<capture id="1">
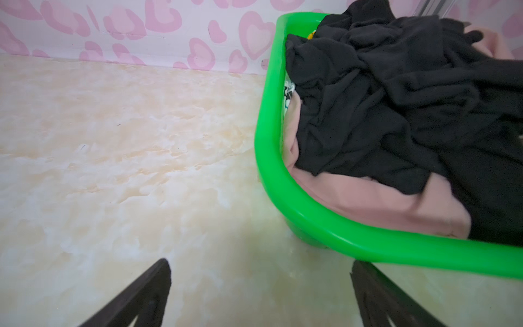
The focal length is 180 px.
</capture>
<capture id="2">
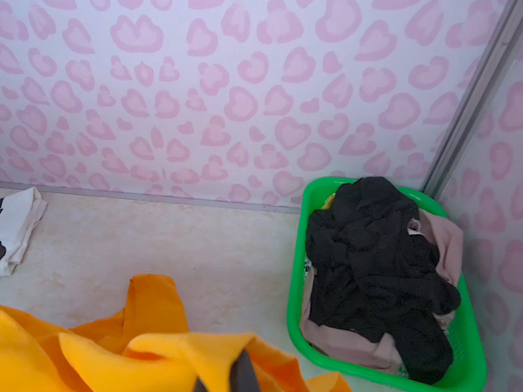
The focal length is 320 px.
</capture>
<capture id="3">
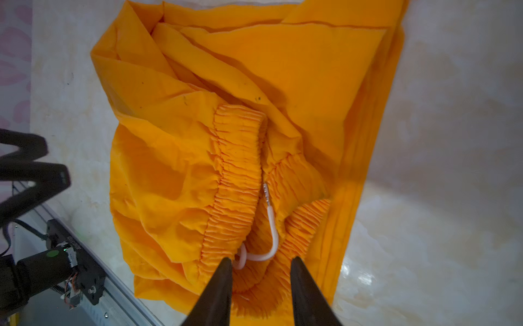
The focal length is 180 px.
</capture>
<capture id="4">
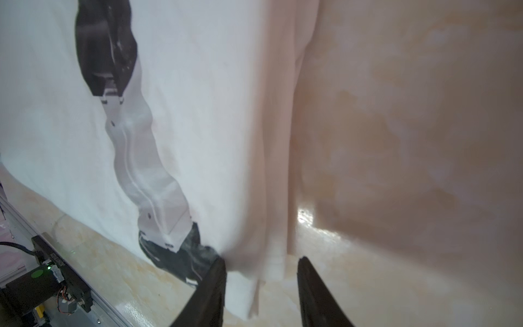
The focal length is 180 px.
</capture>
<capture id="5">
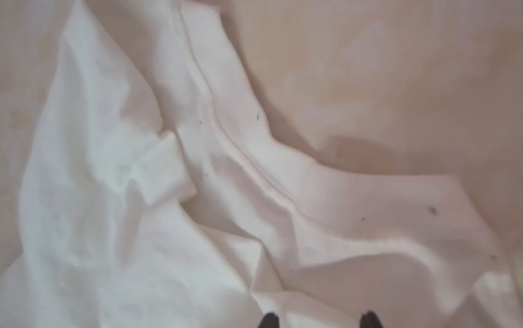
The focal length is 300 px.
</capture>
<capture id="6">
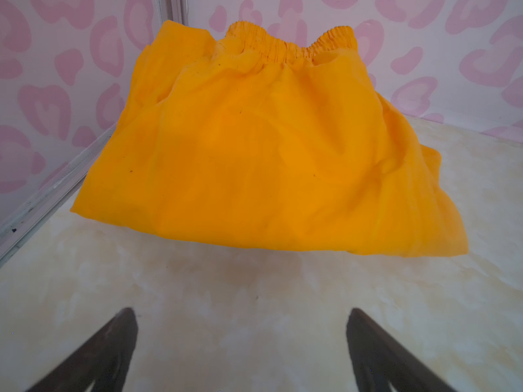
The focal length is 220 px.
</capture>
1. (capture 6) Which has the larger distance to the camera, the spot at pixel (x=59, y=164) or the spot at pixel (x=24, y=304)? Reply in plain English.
Between the spot at pixel (x=59, y=164) and the spot at pixel (x=24, y=304), the more distant from the lens is the spot at pixel (x=59, y=164).
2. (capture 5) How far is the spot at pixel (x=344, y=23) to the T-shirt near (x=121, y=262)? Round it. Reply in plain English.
The estimated distance from the T-shirt near (x=121, y=262) to the spot at pixel (x=344, y=23) is 17cm.
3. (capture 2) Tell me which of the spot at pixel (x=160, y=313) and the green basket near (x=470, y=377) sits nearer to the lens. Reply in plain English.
Of the spot at pixel (x=160, y=313) and the green basket near (x=470, y=377), nearest the camera position is the green basket near (x=470, y=377).
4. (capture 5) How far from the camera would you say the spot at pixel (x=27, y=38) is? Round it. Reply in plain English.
The spot at pixel (x=27, y=38) sits 25cm from the camera.
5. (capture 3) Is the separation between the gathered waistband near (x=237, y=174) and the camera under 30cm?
Yep
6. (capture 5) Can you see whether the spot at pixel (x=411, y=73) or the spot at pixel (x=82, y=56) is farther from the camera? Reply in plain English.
Of the spot at pixel (x=411, y=73) and the spot at pixel (x=82, y=56), the one farther from the camera is the spot at pixel (x=82, y=56).
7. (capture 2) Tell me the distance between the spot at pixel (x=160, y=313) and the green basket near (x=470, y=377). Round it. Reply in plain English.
A string stretched from the spot at pixel (x=160, y=313) to the green basket near (x=470, y=377) would measure 46cm.
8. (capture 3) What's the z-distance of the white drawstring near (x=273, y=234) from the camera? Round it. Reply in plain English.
The distance from the camera to the white drawstring near (x=273, y=234) is 14cm.
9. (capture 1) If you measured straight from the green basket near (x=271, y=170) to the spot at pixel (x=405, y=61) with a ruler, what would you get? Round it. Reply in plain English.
Measured point to point, the green basket near (x=271, y=170) and the spot at pixel (x=405, y=61) are 16cm apart.
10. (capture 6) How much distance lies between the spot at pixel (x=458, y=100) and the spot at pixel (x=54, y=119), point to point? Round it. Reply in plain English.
The distance from the spot at pixel (x=458, y=100) to the spot at pixel (x=54, y=119) is 56cm.
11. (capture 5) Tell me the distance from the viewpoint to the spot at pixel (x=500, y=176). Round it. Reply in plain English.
Measured from the camera, the spot at pixel (x=500, y=176) is 10cm away.
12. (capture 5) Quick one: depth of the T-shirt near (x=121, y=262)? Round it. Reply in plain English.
From where the picture was taken, the T-shirt near (x=121, y=262) is about 18cm away.
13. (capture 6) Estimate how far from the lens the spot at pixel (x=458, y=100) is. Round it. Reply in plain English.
In camera coordinates, the spot at pixel (x=458, y=100) has a depth of 37cm.
